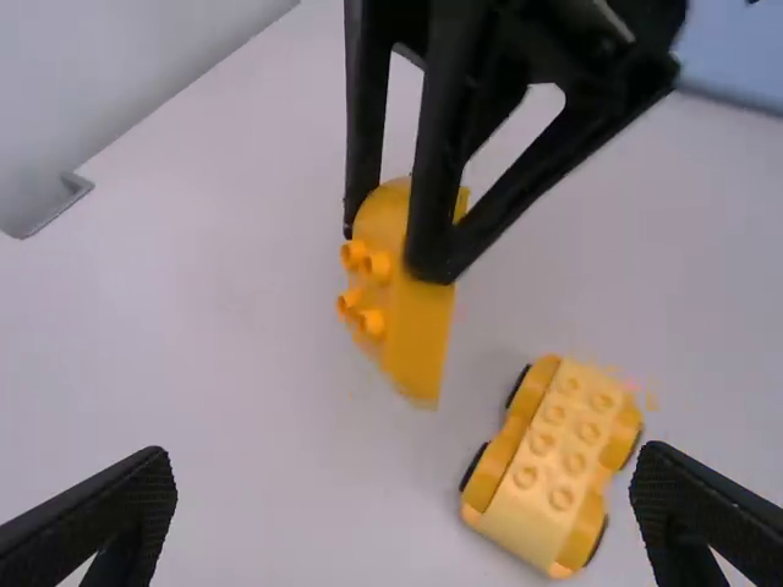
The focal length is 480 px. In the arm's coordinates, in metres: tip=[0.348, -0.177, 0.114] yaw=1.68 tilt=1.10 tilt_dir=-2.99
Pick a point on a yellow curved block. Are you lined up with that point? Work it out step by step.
Yellow curved block: pixel (534, 494)
Spot straight below the gripper: (432, 571)
Gap right in the picture ≈ 0.044 m
Gap up in the picture ≈ 0.022 m
Picture right, in the arm's axes = (cos(yaw), sin(yaw)) = (cos(1.68), sin(1.68)) = (-0.109, 0.994)
Picture up, in the arm's axes = (-sin(yaw), cos(yaw)) = (-0.994, -0.109)
Move = gap right × picture right + gap up × picture up = 0.044 × (-0.109, 0.994) + 0.022 × (-0.994, -0.109) = (-0.027, 0.041) m
Goal = tip + move = (0.348, -0.177) + (-0.027, 0.041) = (0.321, -0.136) m
Distance to move = √((-0.027)² + 0.041²) = 0.049 m
Lined up (within 0.02 m)? 0.049 ≥ 0.02, so no
